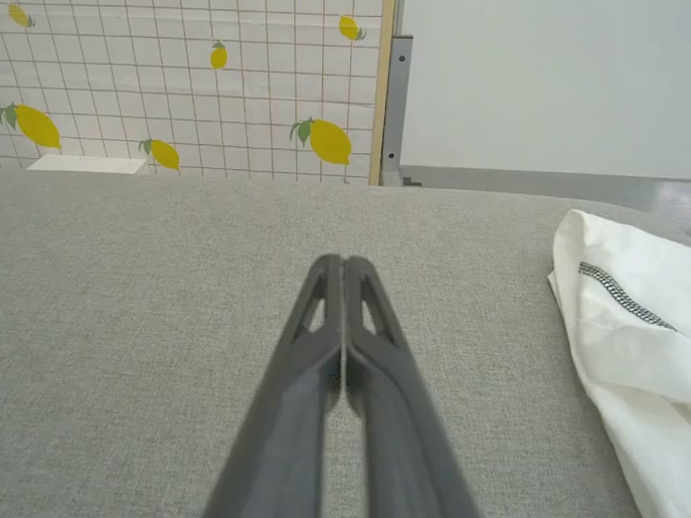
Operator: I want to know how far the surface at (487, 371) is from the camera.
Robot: 27.7 cm.
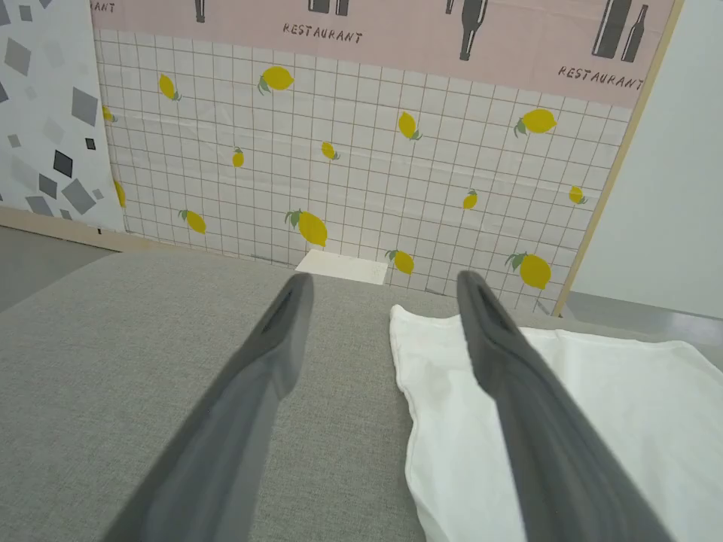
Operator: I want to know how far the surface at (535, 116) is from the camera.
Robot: 77.4 cm.
